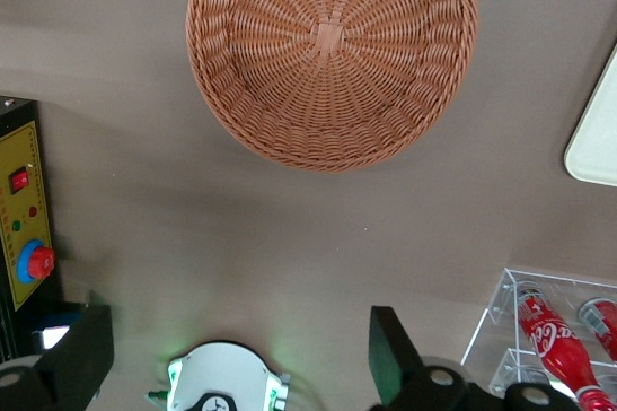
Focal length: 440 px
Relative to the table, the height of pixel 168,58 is 0.0 centimetres.
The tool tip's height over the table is 39.1 centimetres.
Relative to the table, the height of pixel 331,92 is 1.9 centimetres.
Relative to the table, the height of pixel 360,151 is 4.6 centimetres.
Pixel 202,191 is 0.0 centimetres above the table.
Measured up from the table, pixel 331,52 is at 1.8 centimetres.
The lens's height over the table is 51.8 centimetres.
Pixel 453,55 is 4.6 centimetres above the table.
